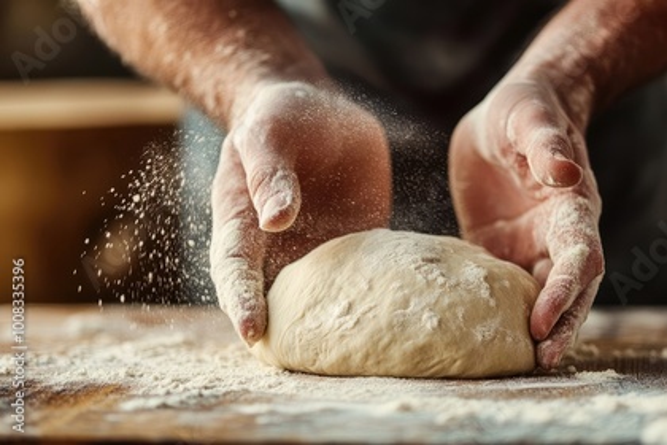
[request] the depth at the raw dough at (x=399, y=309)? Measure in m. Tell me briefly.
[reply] The estimated depth of the raw dough at (x=399, y=309) from the camera is 0.991 m.
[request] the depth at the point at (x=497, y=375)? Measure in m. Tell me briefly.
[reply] The estimated depth of the point at (x=497, y=375) from the camera is 1.000 m.
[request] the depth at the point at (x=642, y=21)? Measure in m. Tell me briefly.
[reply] The estimated depth of the point at (x=642, y=21) from the camera is 1.249 m.
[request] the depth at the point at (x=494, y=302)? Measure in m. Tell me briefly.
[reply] The estimated depth of the point at (x=494, y=302) from the camera is 1.001 m.
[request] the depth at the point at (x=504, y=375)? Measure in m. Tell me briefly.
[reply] The estimated depth of the point at (x=504, y=375) from the camera is 1.003 m.
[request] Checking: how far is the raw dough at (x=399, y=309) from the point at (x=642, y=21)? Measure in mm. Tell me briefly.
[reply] Straight-line distance, the raw dough at (x=399, y=309) to the point at (x=642, y=21): 406 mm.
